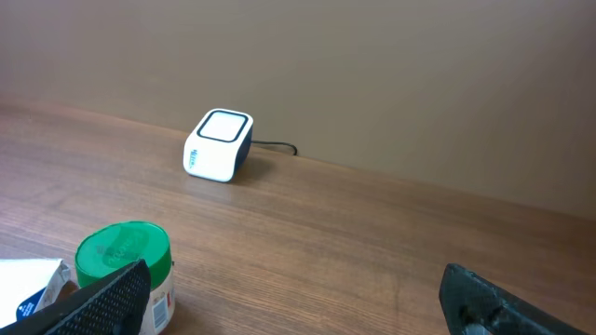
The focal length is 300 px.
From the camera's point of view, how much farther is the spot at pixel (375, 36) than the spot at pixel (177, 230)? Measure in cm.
14.3 centimetres.
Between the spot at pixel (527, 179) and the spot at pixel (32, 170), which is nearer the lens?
The spot at pixel (32, 170).
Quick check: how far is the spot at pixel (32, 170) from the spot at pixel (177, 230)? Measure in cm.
27.6 centimetres.
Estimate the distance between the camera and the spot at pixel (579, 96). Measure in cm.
49.8 centimetres.
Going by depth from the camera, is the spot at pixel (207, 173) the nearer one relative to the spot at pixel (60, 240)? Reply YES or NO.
NO.
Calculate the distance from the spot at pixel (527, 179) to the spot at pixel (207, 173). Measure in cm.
59.4 centimetres.
